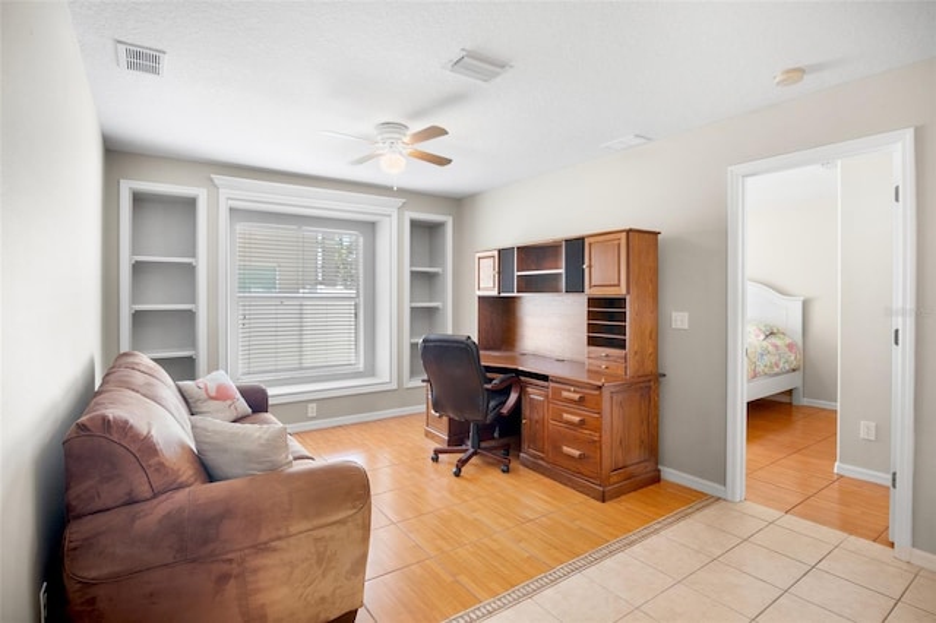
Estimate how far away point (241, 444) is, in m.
1.72
